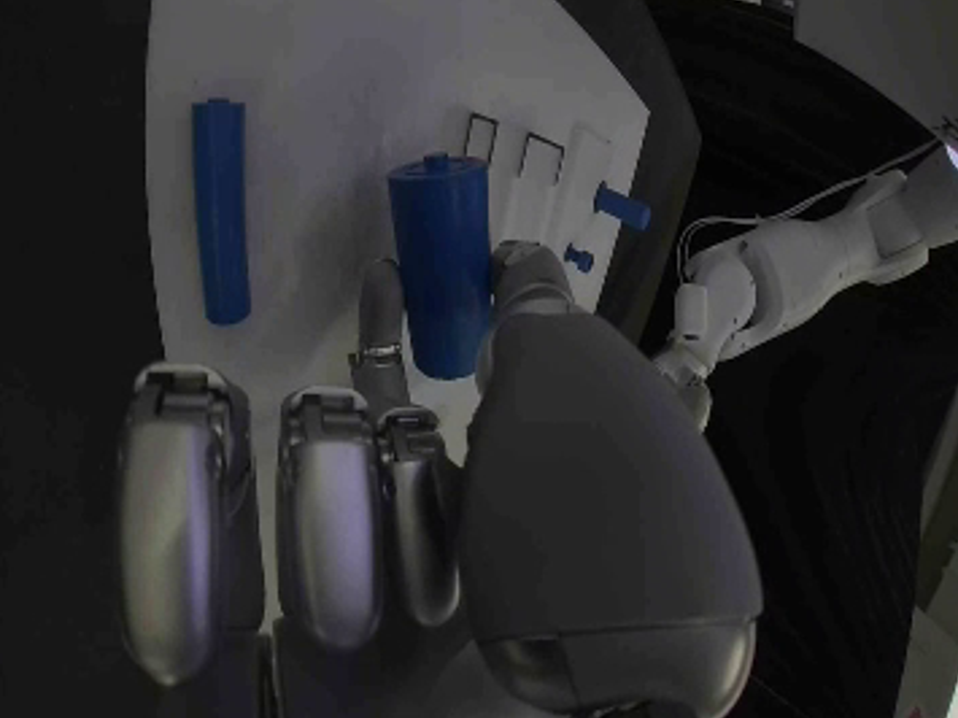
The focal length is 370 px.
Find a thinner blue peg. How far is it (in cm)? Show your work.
Position in the image: (219, 209)
Edges: (217, 100), (224, 324)
Apparent span = √((224 - 217)² + (324 - 100)²) = 224 px
Actual span ≈ 5.0 cm
Distance = focal length × actual span / apparent span = 370 × 5.0 / 224 = 8.3 cm
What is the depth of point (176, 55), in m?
0.066
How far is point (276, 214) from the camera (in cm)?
10.7
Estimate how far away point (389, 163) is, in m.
0.132
